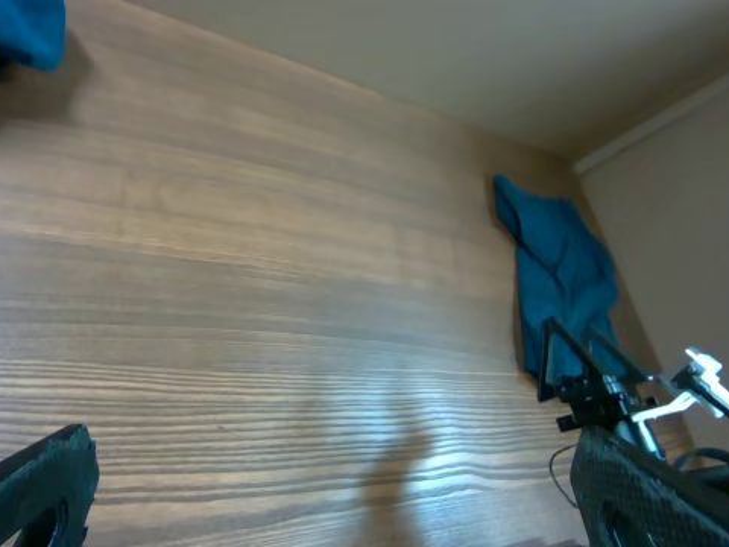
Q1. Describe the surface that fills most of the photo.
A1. A brown wood-grain surface

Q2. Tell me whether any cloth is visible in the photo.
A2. Yes, there is cloth visible in the photo.

Q3. is the camera less than 25 inches away from the dull-blue garment at (558, 274)
Return JSON.
A3. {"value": false}

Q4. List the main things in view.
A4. Blue cloths, wooden surface, black gripper fingers, another gripper with cables, walls

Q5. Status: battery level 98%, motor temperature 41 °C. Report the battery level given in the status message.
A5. The battery level is 98%.

